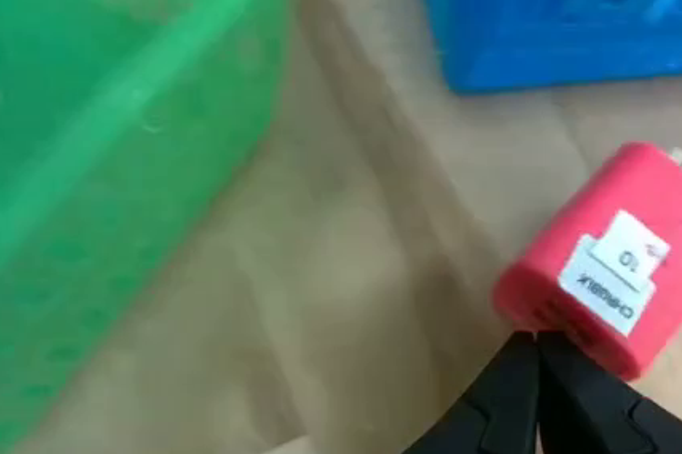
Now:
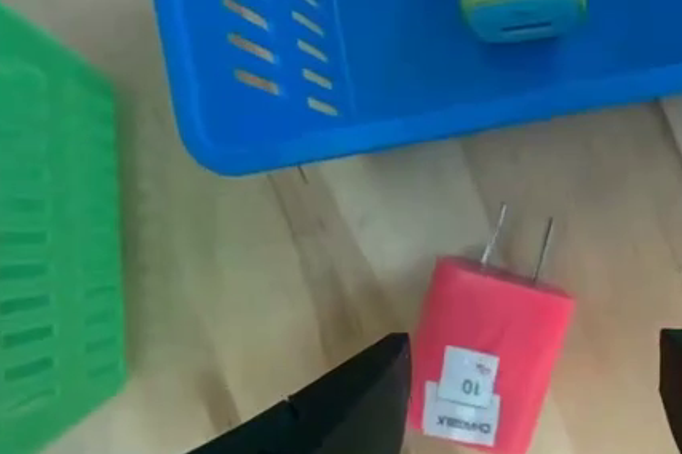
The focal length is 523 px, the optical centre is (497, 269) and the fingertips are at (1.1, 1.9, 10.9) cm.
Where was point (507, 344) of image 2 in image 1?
[681, 239]
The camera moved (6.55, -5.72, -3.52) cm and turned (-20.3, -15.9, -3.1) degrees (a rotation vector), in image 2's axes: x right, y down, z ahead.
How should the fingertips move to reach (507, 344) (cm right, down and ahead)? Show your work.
Same point in image 1: (681, 239)
Lens distortion: small
Without the rotation = (681, 239) rotated by (20.3, 15.9, 3.1) degrees = (905, 35)
Disparity in x = 905 − 507 = 398 px
Pixels from centre = 905 − 497 = 408 px
Depth = (focal length × move right − pixels from centre × move ahead) / disparity = (523 × 6.55 − 408 × (-3.52)) / 398 = (3425.65 − (-1436.16)) / 398 = 4861.81 / 398 = 12.2 cm
Right of the camera = (x − centre x) × depth / focal length = (507 − 497) × 12.2 / 523 = 0.2 cm
Down from the camera = (y − centre y) × depth / focal length = (344 − 269) × 12.2 / 523 = 1.7 cm
Offset = (right, down, depth) − fingertips = (0.2, 1.7, 12.2) − (1.1, 1.9, 10.9) = (-0.9, -0.2, 1.3) cm
Would the fingertips close on that exact spot? maybe
